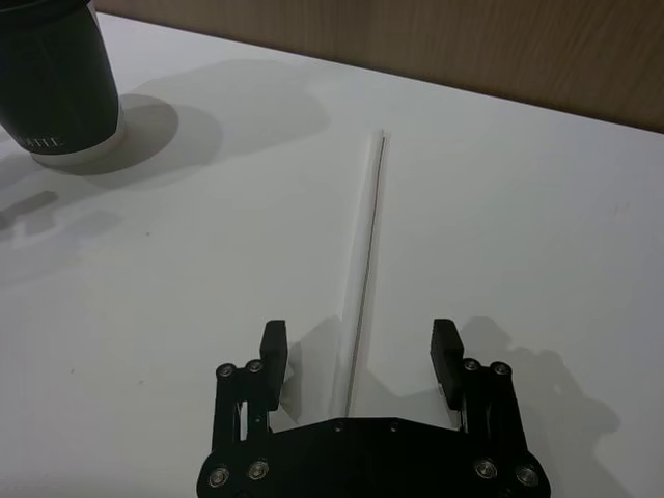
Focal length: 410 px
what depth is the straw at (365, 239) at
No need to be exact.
23cm or so.
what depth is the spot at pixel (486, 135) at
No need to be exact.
29cm or so.
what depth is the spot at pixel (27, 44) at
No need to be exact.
19cm or so.
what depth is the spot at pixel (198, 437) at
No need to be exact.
16cm or so.
